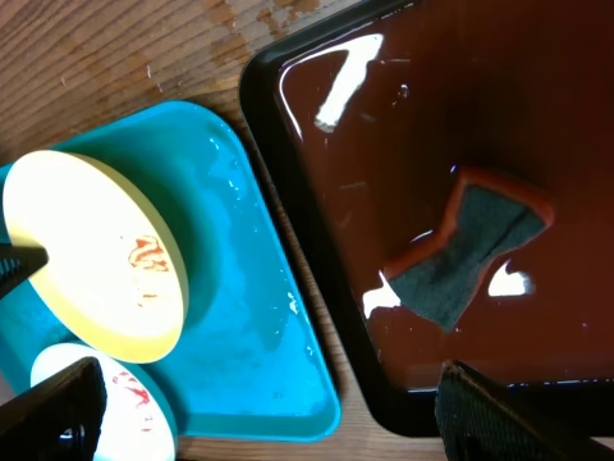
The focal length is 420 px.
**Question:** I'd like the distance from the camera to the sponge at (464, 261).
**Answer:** Approximately 0.245 m.

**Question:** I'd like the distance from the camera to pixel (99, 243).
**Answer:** Approximately 0.330 m.

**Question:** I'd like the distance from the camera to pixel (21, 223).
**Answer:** Approximately 0.332 m.

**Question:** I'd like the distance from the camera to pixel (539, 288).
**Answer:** Approximately 0.265 m.

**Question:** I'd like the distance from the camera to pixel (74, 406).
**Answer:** Approximately 0.077 m.

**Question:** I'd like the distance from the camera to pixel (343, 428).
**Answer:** Approximately 0.361 m.

